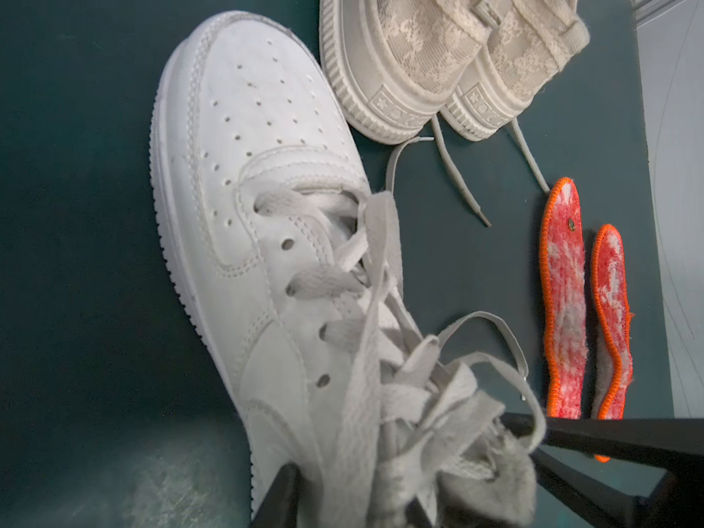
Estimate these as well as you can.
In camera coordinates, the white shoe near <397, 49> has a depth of 17.1 cm.
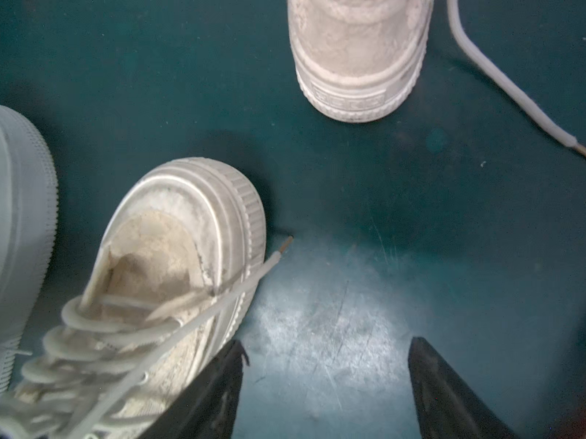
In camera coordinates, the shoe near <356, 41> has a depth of 10.7 cm.
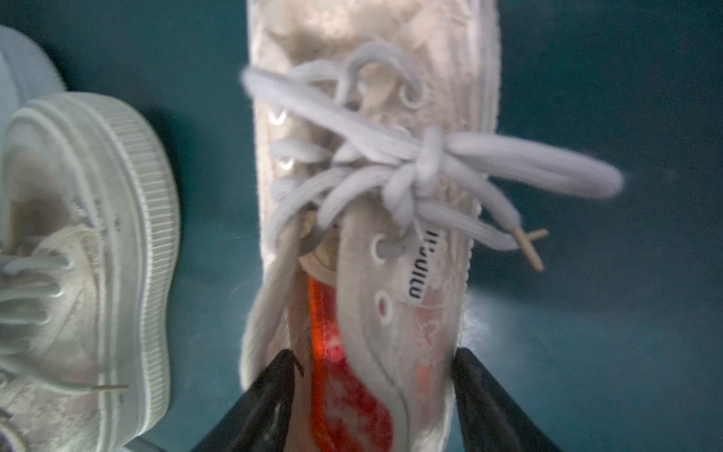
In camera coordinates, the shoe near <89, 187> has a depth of 13.7 cm.
